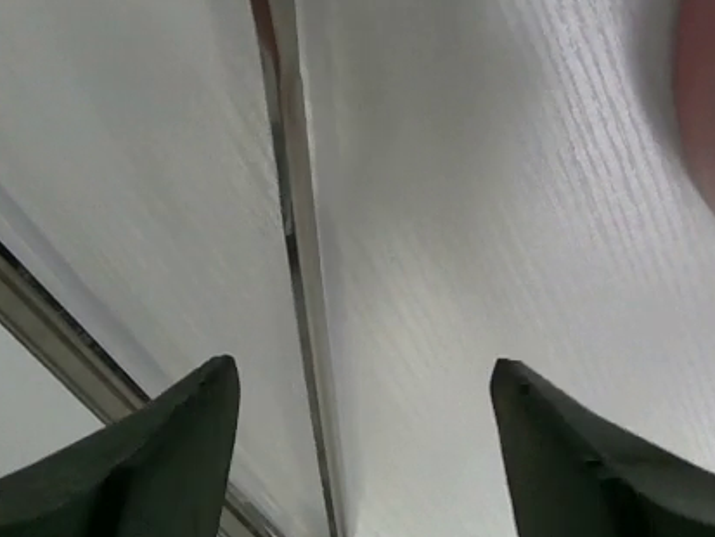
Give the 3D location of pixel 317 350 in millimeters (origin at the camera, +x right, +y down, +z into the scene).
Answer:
(-13, 26, 216)

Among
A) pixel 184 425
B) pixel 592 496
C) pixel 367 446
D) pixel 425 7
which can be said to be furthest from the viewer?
pixel 367 446

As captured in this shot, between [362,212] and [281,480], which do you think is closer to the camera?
[362,212]

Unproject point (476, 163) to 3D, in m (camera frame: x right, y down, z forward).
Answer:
(0.033, -0.028, 0.184)

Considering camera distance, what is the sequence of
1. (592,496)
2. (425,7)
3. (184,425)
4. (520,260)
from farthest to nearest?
(520,260) → (425,7) → (184,425) → (592,496)

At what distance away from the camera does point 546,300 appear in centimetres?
19.9

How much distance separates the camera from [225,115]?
0.617 ft

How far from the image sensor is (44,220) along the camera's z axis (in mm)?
209

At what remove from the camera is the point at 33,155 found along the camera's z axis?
0.201m

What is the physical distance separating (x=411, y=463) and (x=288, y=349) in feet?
0.195

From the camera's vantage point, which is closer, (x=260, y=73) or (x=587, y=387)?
(x=260, y=73)

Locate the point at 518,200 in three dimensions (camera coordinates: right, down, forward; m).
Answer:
(0.045, -0.019, 0.187)

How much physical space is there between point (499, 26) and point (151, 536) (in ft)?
0.458

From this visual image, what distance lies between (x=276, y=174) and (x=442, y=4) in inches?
2.51

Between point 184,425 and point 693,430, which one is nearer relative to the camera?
point 184,425

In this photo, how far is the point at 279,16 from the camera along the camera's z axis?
17.6 cm

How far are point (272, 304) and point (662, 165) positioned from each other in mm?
119

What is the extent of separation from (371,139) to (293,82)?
0.084 ft

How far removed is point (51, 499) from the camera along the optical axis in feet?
0.238

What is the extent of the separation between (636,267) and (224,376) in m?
0.121

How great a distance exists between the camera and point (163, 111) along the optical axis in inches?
7.48

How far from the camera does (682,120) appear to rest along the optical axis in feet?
0.554

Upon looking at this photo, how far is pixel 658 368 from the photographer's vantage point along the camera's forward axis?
20.3cm
